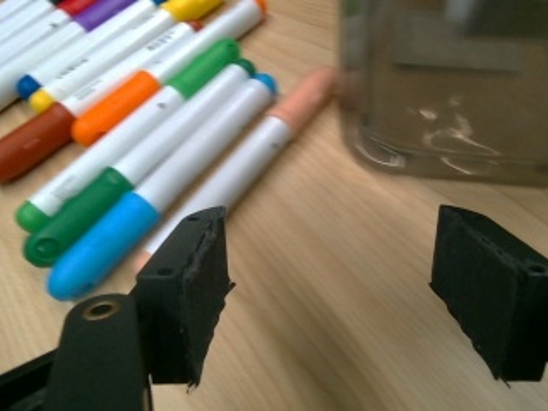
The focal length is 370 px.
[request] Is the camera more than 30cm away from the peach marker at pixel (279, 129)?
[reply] No
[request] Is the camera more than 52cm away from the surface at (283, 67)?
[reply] No
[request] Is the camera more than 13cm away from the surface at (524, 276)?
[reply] No
